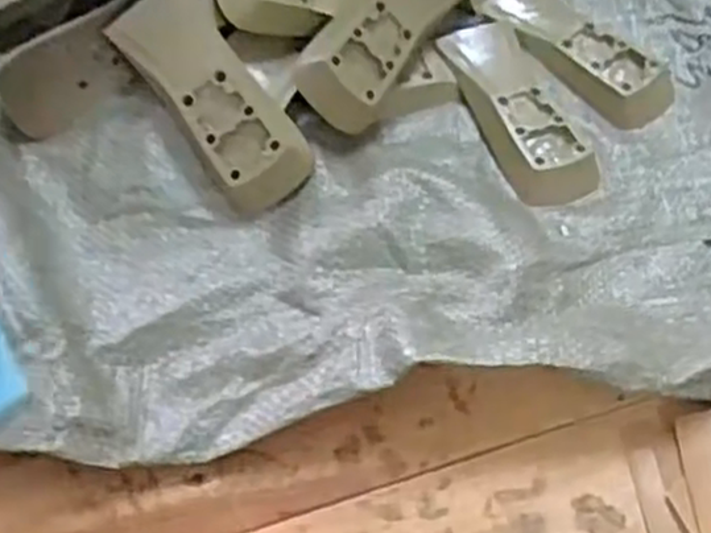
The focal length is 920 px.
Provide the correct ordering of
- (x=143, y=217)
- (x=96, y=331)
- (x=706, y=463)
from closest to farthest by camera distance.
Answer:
1. (x=706, y=463)
2. (x=96, y=331)
3. (x=143, y=217)

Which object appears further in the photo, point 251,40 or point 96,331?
point 251,40

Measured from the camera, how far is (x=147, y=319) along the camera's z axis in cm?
39.7

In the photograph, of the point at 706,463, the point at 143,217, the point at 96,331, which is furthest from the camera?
the point at 143,217

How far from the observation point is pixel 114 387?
0.376 metres

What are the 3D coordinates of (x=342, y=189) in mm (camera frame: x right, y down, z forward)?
(-6, -35, 423)

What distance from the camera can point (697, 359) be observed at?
0.355m

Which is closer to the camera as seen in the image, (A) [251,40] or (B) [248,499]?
(B) [248,499]

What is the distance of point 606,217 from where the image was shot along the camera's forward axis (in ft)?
1.391

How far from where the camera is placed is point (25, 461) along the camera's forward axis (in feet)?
1.222

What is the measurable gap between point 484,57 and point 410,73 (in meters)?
0.040

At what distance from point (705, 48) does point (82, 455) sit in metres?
0.367

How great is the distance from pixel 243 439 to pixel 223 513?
29mm

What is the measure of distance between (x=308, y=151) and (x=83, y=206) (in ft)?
0.348

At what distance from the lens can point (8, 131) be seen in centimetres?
44.5

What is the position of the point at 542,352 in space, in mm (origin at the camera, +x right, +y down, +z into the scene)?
(72, 33, 345)

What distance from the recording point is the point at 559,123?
1.445ft

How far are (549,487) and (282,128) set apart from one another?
198 mm

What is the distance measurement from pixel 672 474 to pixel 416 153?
0.620 feet

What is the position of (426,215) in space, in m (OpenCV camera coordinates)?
(0.032, -0.023, 0.408)

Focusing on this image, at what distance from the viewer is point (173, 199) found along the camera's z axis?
0.432 meters

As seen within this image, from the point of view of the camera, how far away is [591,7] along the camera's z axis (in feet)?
1.628

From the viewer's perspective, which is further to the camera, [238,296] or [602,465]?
[238,296]
